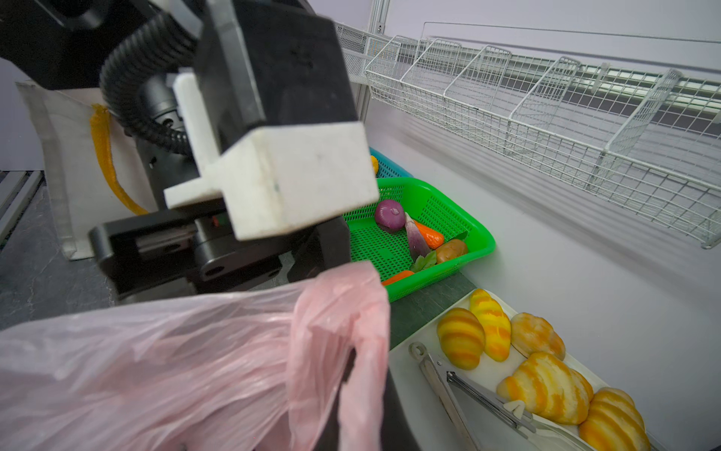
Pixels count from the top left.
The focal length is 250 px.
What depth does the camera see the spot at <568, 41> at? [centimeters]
around 40.0 cm

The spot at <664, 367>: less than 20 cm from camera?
no

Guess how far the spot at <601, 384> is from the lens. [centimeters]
around 39.1 cm

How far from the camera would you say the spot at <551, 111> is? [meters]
around 0.430 m

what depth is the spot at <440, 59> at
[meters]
around 0.561 m

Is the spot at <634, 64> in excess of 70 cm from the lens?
no

